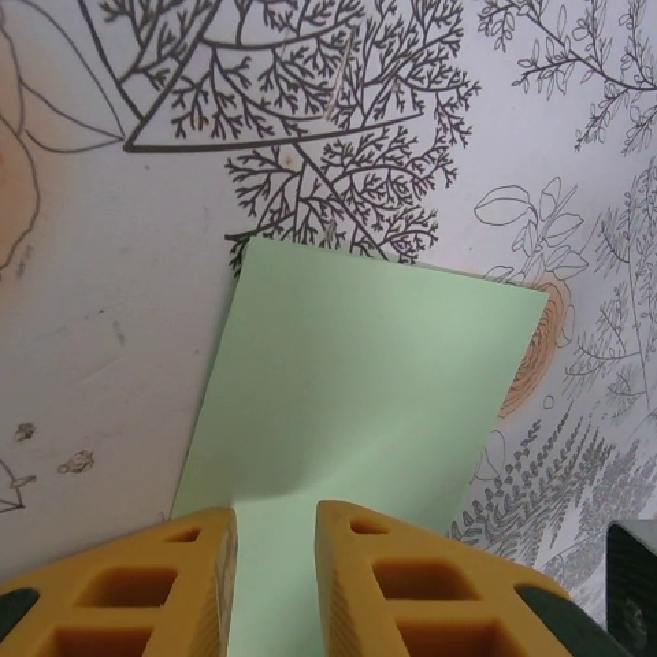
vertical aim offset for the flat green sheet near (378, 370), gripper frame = Up by 20 millimeters.
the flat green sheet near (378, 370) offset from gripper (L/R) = Right by 20 millimeters.
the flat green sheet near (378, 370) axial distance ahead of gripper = 20 millimeters.
